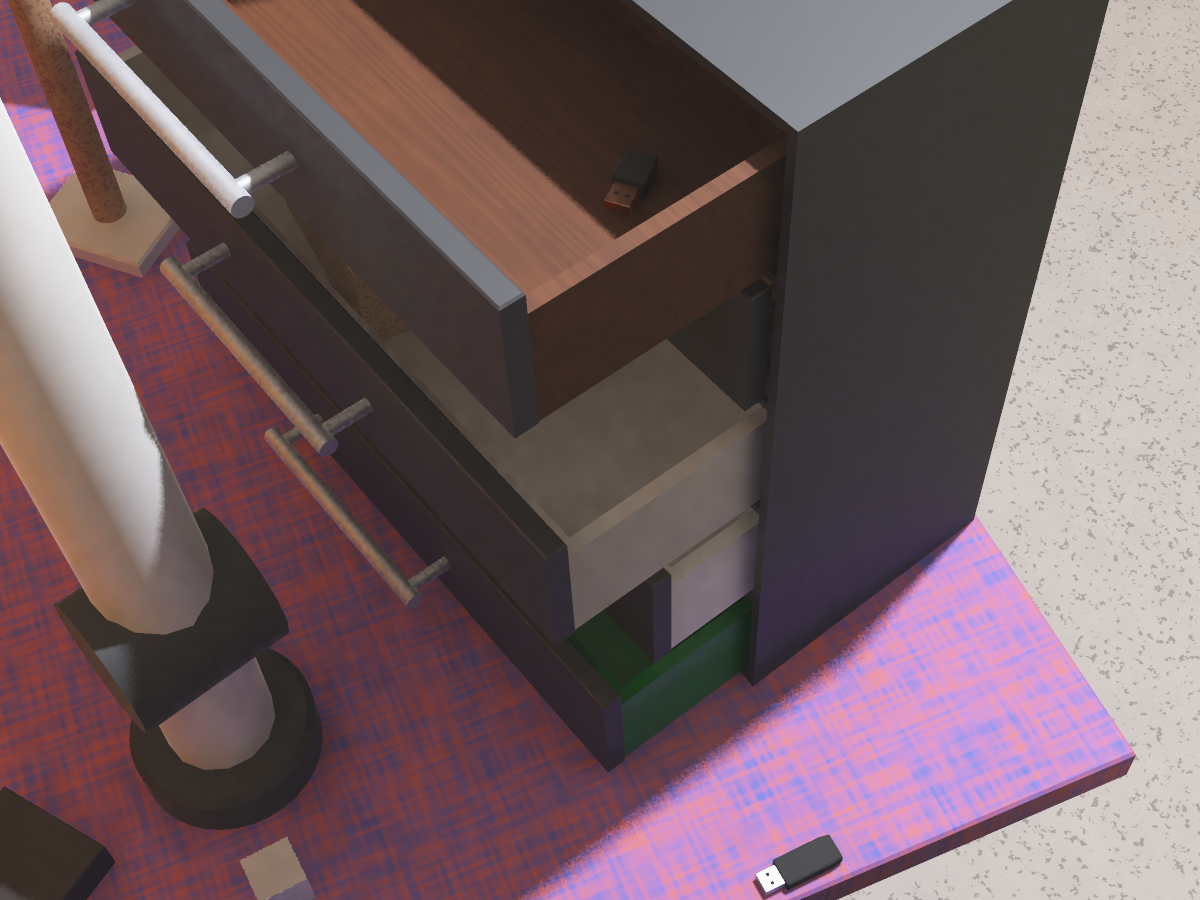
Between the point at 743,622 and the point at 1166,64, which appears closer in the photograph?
the point at 743,622

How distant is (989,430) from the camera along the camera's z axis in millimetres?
974

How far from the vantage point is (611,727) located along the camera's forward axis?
0.920 metres

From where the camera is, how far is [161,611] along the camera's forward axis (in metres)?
0.812

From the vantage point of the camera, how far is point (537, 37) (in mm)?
801

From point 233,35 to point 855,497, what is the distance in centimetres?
40.7

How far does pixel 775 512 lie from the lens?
854 millimetres

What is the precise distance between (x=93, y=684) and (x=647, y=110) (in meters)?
0.498

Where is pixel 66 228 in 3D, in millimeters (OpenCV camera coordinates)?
(-378, -157, 1210)

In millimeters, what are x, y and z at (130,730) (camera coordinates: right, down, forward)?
(-264, 157, 958)

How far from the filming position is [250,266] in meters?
0.893

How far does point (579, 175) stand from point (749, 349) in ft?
0.349

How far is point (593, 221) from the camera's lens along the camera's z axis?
731 mm

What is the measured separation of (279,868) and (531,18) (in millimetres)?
461

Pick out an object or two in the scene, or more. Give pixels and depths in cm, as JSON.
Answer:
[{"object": "cube", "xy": [277, 873], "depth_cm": 91.0}]

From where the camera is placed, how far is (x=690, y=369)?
903mm

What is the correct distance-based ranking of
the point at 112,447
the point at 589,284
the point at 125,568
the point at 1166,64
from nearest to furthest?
the point at 589,284, the point at 112,447, the point at 125,568, the point at 1166,64

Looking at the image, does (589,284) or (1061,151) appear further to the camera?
(1061,151)
